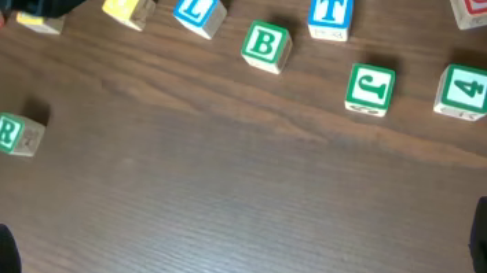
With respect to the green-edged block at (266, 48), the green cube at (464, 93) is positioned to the right in the frame.
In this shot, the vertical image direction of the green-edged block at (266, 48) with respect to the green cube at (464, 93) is up.
